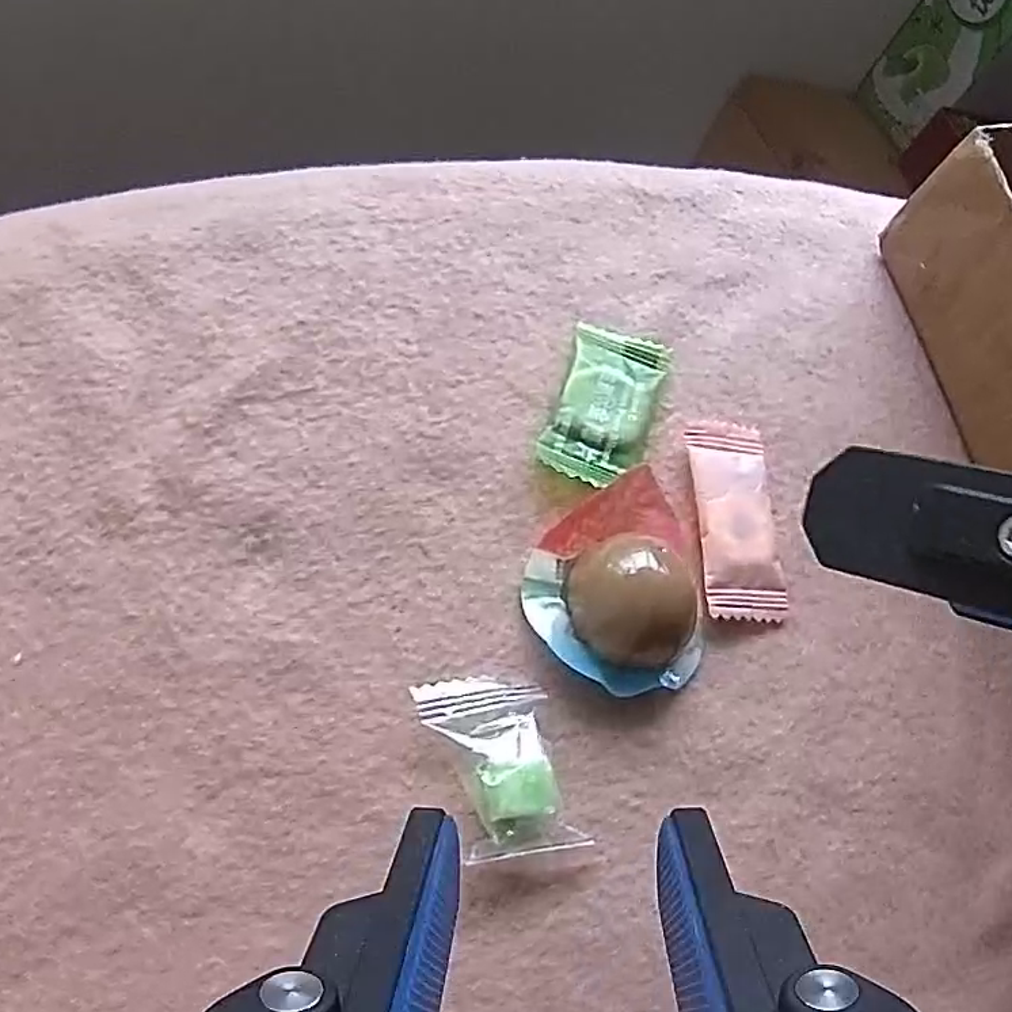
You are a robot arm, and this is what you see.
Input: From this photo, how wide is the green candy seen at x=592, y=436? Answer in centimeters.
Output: 2.2 centimeters.
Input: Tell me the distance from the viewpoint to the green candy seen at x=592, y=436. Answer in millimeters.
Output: 184 millimeters.
